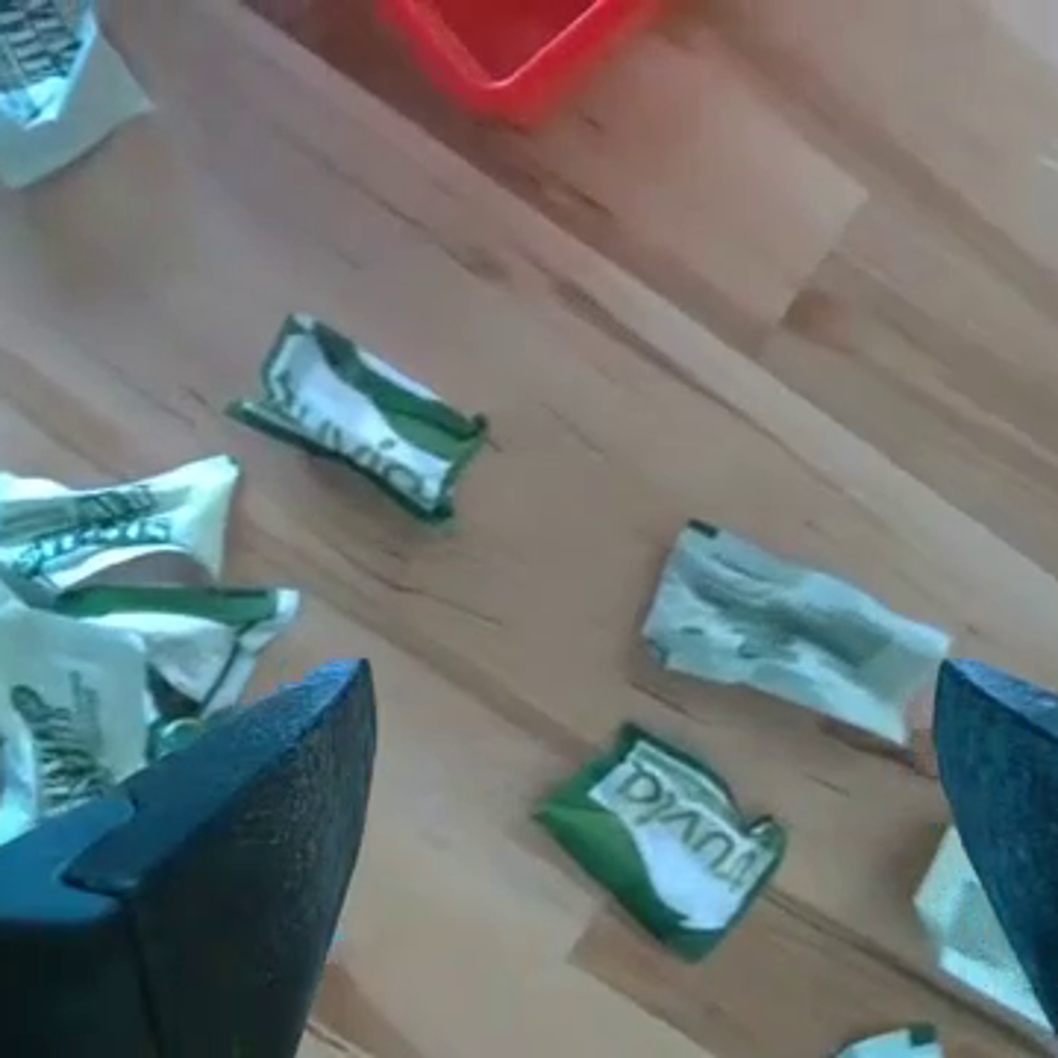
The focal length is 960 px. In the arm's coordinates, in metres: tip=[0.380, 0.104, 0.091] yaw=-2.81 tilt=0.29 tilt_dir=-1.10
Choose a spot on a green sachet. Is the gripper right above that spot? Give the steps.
Green sachet: at (642, 818)
Where the gripper would land: (643, 585)
Offset right in the image ≈ 0.000 m
Offset up in the image ≈ -0.050 m
Image right, in the arm's axes = (cos(yaw), sin(yaw)) = (cos(-2.81), sin(-2.81)) = (-0.946, -0.326)
Image up, in the arm's axes = (-sin(yaw), cos(yaw)) = (0.326, -0.946)
Move = offset right * image right + offset up * image up = 0.000 * (-0.946, -0.326) + (-0.050) * (0.326, -0.946) = (-0.016, 0.047) m
Goal = tip + move = (0.380, 0.104) + (-0.016, 0.047) = (0.364, 0.151) m
Distance to move = sqrt((-0.016)^2 + 0.047^2) = 0.050 m
Lined up (within 0.02 m)? 0.050 >= 0.02, so no
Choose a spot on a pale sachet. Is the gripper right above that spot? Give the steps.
Pale sachet: at (768, 627)
Where the gripper would land: (643, 585)
Offset right in the image ≈ 0.026 m
Offset up in the image ≈ -0.009 m
Image right, in the arm's axes = (cos(yaw), sin(yaw)) = (cos(-2.81), sin(-2.81)) = (-0.946, -0.326)
Image up, in the arm's axes = (-sin(yaw), cos(yaw)) = (0.326, -0.946)
Move = offset right * image right + offset up * image up = 0.026 * (-0.946, -0.326) + (-0.009) * (0.326, -0.946) = (-0.028, 0.000) m
Goal = tip + move = (0.380, 0.104) + (-0.028, 0.000) = (0.352, 0.104) m
Distance to move = sqrt((-0.028)^2 + 0.000^2) = 0.028 m
Lined up (within 0.02 m)? 0.028 >= 0.02, so no
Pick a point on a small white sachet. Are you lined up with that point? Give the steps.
Small white sachet: at (63, 533)
Where the gripper would land: (643, 585)
Offset right in the image ≈ -0.119 m
Offset up in the image ≈ 0.011 m
Image right, in the arm's axes = (cos(yaw), sin(yaw)) = (cos(-2.81), sin(-2.81)) = (-0.946, -0.326)
Image up, in the arm's axes = (-sin(yaw), cos(yaw)) = (0.326, -0.946)
Move = offset right * image right + offset up * image up = -0.119 * (-0.946, -0.326) + 0.011 * (0.326, -0.946) = (0.116, 0.028) m
Goal = tip + move = (0.380, 0.104) + (0.116, 0.028) = (0.496, 0.132) m
Distance to move = sqrt(0.116^2 + 0.028^2) = 0.119 m
Lined up (within 0.02 m)? 0.119 >= 0.02, so no
